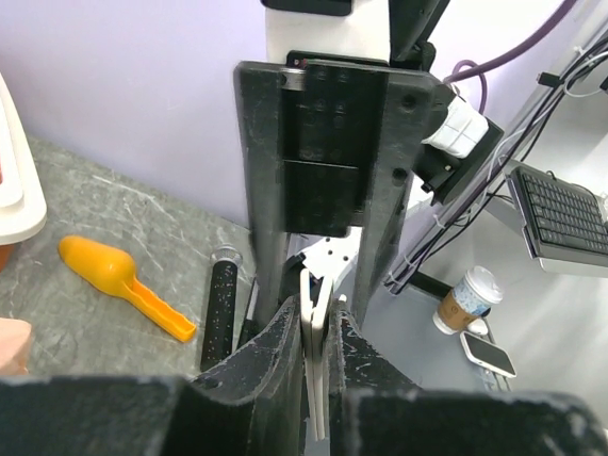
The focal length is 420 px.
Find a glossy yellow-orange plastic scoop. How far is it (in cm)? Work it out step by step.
Position in the image: (109, 269)
Opposite edges: (62, 240), (181, 314)
Size in the image = √((181 - 62)² + (314 - 240)²) = 140 px
True size ≈ 19.6 cm
Depth = focal length × true size / size in the image = 420 × 19.6 / 140 = 58.8 cm
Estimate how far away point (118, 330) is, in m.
0.53
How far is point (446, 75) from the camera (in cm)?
67.4
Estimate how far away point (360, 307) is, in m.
0.21
